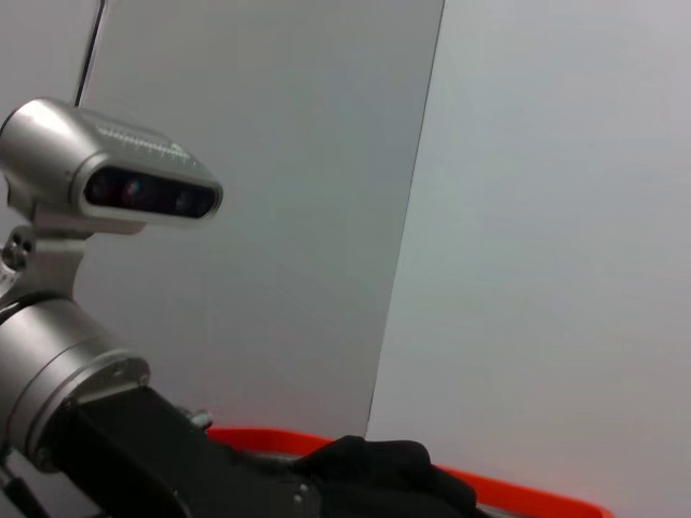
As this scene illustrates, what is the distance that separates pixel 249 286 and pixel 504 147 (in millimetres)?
303

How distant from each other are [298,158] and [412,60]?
19.7 cm

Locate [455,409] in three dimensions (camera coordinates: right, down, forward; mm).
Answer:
(103, 151, 663)

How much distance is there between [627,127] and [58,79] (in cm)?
50.8

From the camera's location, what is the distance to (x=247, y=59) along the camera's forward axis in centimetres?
64.7

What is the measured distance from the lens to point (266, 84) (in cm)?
65.8

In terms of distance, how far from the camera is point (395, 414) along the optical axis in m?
0.71

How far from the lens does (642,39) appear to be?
0.62 m

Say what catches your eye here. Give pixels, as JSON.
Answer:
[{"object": "red strip", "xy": [518, 503]}]

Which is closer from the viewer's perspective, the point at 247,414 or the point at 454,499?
the point at 454,499

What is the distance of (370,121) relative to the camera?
73.1 centimetres

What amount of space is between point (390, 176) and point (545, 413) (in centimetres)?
30.9

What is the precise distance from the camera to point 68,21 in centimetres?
57.2

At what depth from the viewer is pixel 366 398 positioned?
28.66 inches

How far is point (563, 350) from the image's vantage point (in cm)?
60.2

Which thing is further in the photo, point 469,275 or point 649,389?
point 469,275

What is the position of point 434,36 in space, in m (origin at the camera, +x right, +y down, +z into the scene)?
(0.097, -0.268, 0.785)
